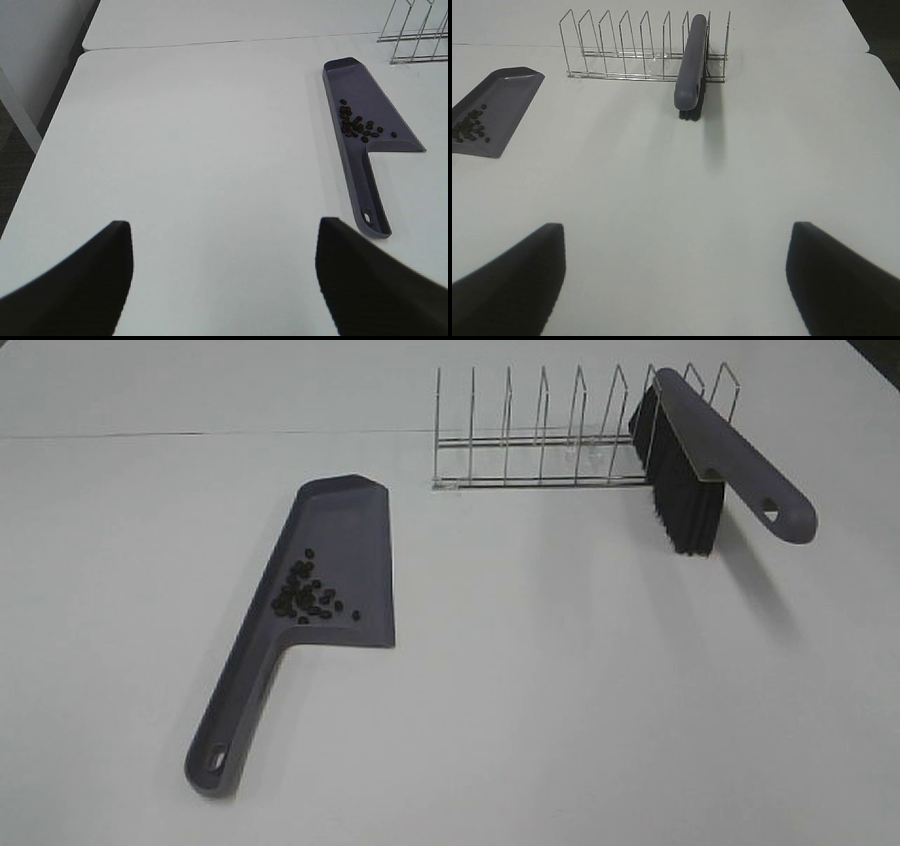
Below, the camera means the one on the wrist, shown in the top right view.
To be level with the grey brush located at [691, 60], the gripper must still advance 15.0 inches.
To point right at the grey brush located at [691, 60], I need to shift 1.1 inches right and 1.0 inches up.
